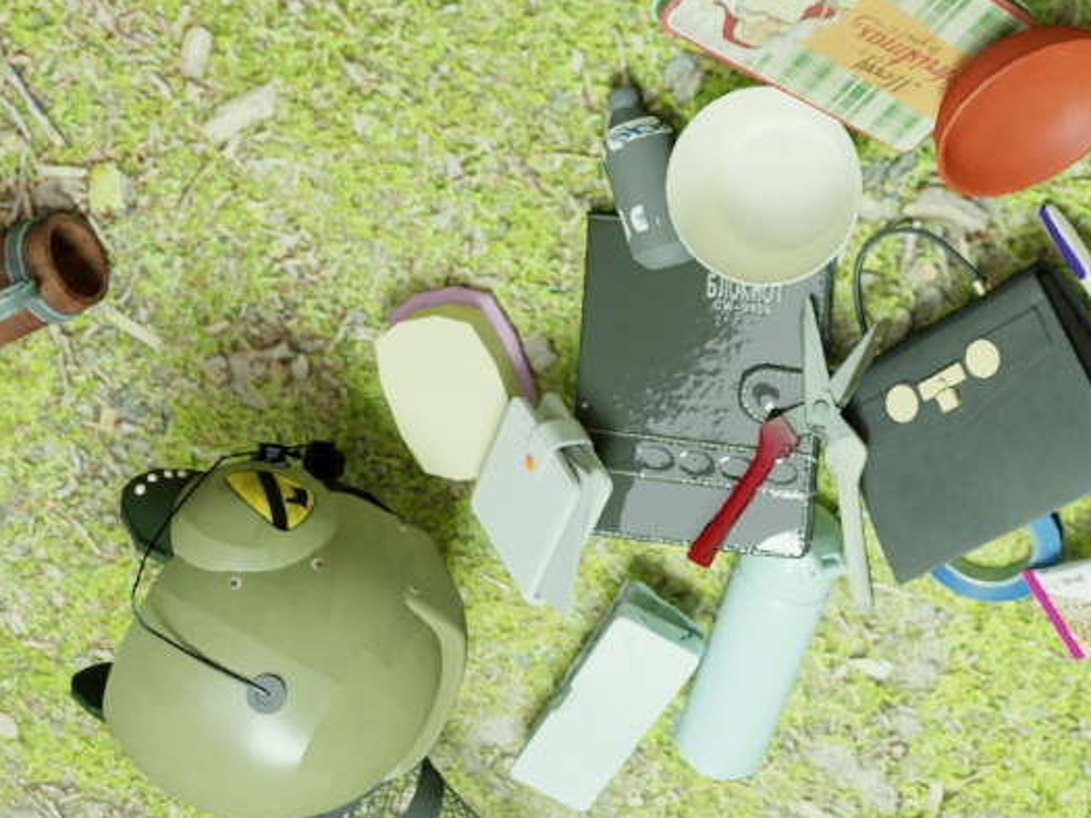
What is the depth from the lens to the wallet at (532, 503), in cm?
120.5
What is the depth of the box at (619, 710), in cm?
133.6
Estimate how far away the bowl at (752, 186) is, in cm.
112.5
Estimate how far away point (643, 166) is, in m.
1.130
